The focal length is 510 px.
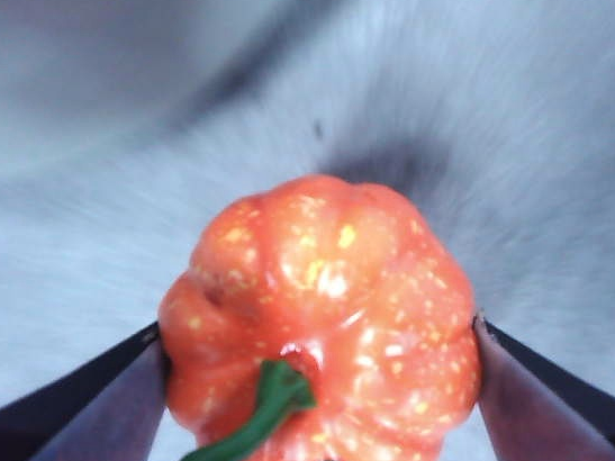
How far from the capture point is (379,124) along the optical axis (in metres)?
0.183

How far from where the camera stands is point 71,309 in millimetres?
203

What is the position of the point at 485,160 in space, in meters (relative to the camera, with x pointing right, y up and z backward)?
(0.063, 0.025, -0.179)

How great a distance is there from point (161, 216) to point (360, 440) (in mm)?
130

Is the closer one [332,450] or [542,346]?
[332,450]

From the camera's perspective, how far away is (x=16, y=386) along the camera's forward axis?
0.684ft

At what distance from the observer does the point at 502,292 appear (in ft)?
0.592

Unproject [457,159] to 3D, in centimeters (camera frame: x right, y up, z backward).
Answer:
(5.3, 2.6, -18.0)

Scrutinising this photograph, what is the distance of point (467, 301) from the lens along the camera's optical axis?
104 mm

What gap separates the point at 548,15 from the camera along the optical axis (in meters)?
0.173

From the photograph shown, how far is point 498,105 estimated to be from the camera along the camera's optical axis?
0.177 metres

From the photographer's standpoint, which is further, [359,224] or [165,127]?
[165,127]

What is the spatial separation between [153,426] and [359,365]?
0.036 m

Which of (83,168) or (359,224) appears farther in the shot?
(83,168)

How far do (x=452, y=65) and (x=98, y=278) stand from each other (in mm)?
155

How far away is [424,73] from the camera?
0.589 ft

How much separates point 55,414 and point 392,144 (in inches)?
5.64
